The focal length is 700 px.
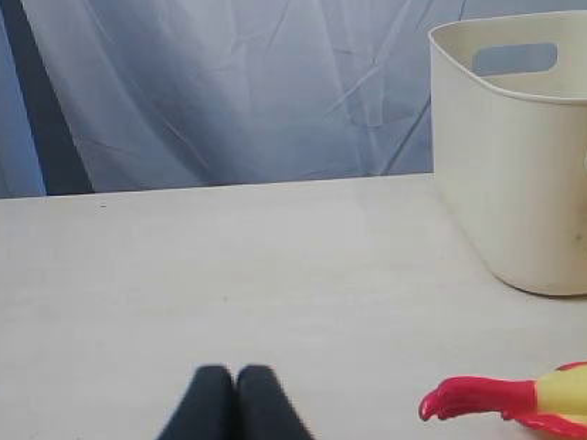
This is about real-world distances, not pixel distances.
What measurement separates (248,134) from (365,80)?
16.4 centimetres

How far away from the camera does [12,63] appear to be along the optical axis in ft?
3.179

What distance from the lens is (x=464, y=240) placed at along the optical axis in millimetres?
597

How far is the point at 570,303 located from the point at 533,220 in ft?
0.218

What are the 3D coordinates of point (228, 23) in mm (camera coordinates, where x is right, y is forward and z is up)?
(-76, 824, 231)

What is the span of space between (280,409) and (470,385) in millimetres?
286

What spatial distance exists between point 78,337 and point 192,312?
8.4 cm

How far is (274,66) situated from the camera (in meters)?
0.845

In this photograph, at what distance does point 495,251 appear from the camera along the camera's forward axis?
0.535 m

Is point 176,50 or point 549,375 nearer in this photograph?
point 549,375

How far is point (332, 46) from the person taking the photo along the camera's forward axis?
0.822 metres

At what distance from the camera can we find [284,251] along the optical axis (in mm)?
595

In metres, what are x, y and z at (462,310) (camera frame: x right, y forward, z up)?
(0.119, 0.508, -0.064)

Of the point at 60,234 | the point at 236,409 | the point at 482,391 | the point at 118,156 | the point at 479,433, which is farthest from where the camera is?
the point at 118,156

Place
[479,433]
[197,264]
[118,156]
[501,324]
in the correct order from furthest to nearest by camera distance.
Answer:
1. [118,156]
2. [197,264]
3. [501,324]
4. [479,433]

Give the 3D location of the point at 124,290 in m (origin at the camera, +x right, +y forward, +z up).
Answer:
(-0.136, 0.551, -0.056)

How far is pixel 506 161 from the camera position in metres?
0.490

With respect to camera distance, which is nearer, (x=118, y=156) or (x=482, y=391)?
(x=482, y=391)

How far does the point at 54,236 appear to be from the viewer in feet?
2.106

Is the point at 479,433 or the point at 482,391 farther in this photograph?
the point at 479,433

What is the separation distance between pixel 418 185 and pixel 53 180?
0.608 metres

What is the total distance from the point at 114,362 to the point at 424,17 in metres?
0.531

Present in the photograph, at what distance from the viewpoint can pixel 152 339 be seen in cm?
49.0
